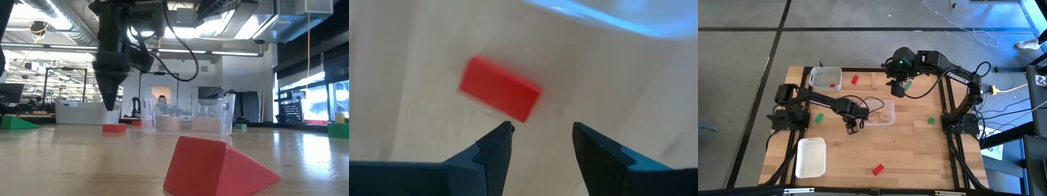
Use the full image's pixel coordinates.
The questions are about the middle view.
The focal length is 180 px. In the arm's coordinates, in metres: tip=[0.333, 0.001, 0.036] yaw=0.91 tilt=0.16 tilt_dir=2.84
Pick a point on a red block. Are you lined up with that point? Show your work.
Red block: at (500, 88)
Spot straight below the gripper: (539, 111)
Offset right in the picture ≈ -0.031 m
Offset up in the picture ≈ 0.022 m
Picture right, in the arm's axes = (cos(yaw), sin(yaw)) = (cos(0.91), sin(0.91)) = (0.614, 0.790)
Picture up, in the arm's axes = (-sin(yaw), cos(yaw)) = (-0.790, 0.614)
Move = offset right × picture right + offset up × picture up = -0.031 × (0.614, 0.790) + 0.022 × (-0.790, 0.614) = (-0.036, -0.011) m
Goal = tip + move = (0.333, 0.001) + (-0.036, -0.011) = (0.297, -0.010) m
Length of the move = √((-0.036)² + (-0.011)²) = 0.038 m
Lined up (within 0.02 m)? 0.038 ≥ 0.02, so no
